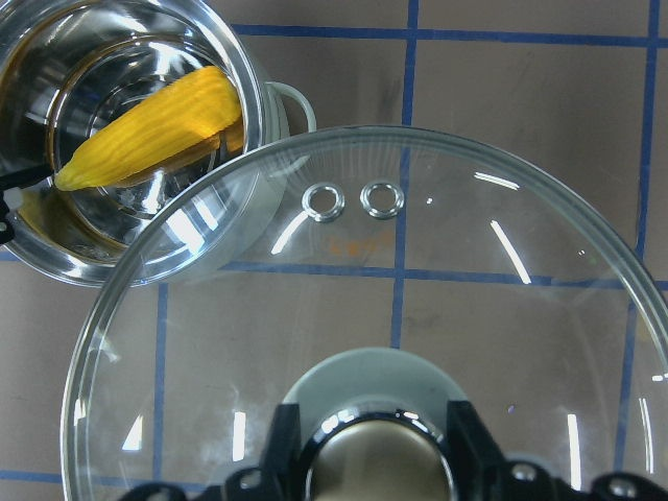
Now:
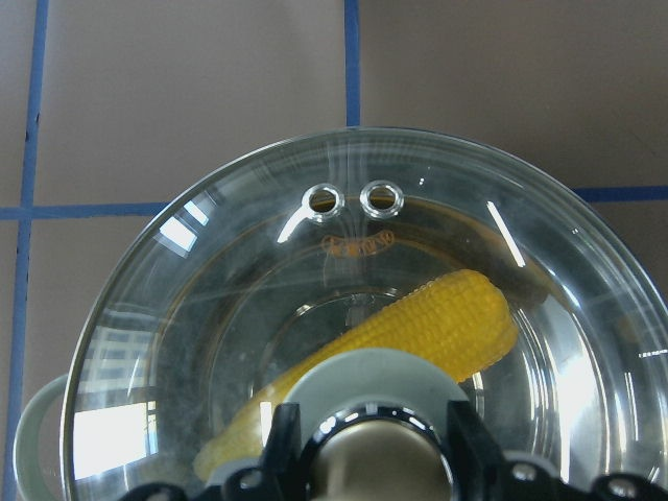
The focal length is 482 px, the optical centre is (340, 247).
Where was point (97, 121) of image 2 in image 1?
out of view
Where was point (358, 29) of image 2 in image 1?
out of view
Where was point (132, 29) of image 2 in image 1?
out of view
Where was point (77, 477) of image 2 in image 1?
out of view
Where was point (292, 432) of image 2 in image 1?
on the gripper
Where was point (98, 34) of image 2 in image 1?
out of view
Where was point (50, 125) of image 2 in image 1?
out of view
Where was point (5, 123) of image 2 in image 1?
out of view
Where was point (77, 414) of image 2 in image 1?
out of view
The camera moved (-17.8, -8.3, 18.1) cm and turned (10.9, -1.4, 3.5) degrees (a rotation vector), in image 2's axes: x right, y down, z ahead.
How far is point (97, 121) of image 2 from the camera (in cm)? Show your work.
Match in image 1: out of view, so can't triangulate
Depth ≈ 36.1 cm
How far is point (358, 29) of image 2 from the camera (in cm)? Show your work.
Match in image 1: out of view, so can't triangulate
Depth ≈ 35.6 cm
